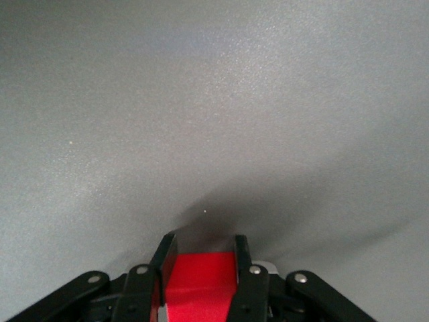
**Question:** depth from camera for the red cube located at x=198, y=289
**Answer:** 0.113 metres

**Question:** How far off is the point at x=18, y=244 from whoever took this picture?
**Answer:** 0.156 metres

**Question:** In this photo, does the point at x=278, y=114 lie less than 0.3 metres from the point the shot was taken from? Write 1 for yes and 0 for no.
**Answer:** 1

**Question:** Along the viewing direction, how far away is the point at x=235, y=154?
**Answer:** 0.145 metres

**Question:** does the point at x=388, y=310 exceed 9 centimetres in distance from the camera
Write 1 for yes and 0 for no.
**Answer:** 1

